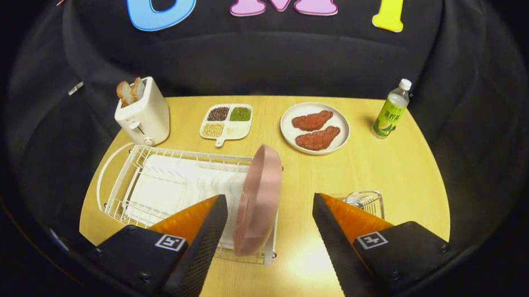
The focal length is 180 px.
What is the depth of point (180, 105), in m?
0.66
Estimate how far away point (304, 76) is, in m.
0.69
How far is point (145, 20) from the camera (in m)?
0.44
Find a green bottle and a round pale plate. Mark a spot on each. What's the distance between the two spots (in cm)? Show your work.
Green bottle: pixel (397, 100), depth ≈ 39.5 cm
Round pale plate: pixel (305, 108), depth ≈ 58.5 cm
Difference in the image plane ≈ 22.1 cm
Depth difference = 58.5 - 39.5 = 19.0 cm
Distance = √(difference in the image plane² + depth difference²) = √(22.1² + 19.0²) = 29.1 cm
